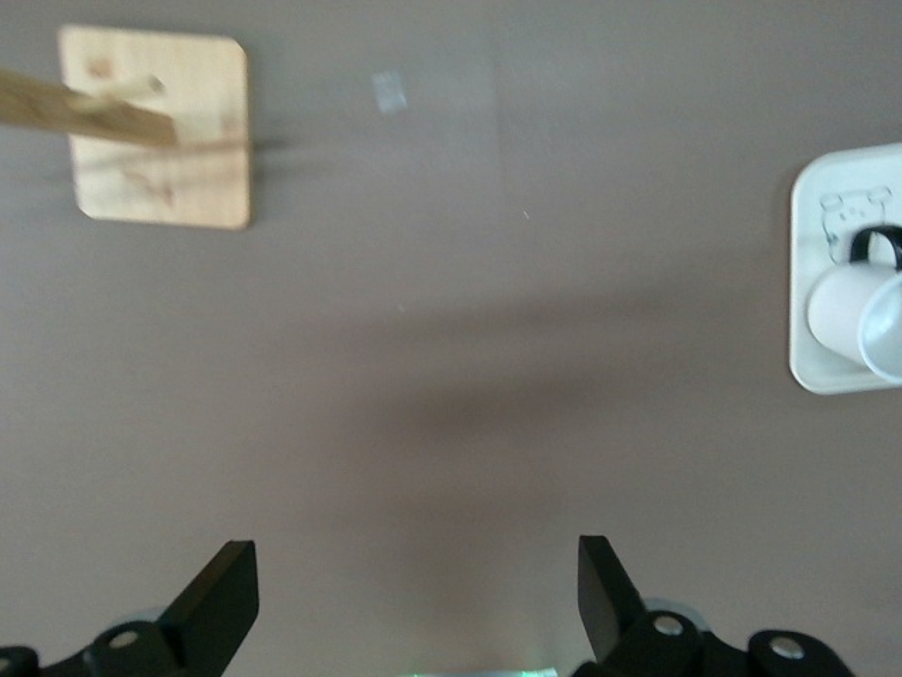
what is distance of the cup to the camera Answer: 44.0 cm.
Lateral offset, tool tip to the cup? Answer: 33.6 cm to the right.
